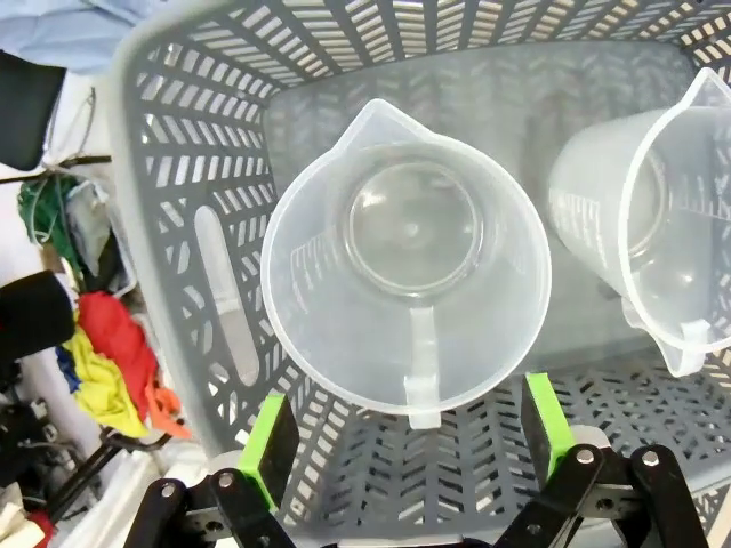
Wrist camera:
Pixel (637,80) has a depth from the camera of 19.4 centimetres.
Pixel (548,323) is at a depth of 24.3 centimetres.
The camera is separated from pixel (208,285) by 16.5 centimetres.
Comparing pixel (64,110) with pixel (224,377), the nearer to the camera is pixel (224,377).
